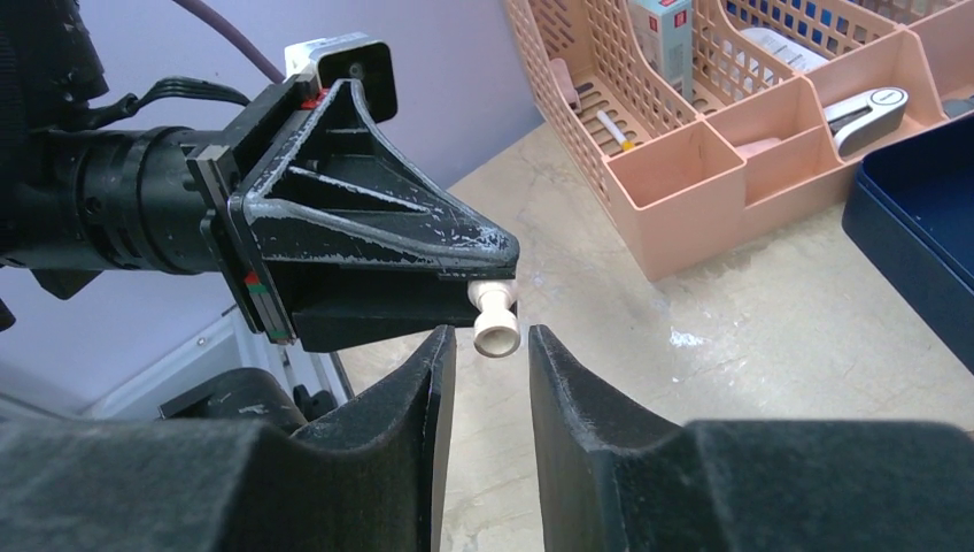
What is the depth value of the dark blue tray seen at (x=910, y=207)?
~376 millimeters
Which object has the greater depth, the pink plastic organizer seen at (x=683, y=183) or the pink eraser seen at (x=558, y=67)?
The pink eraser
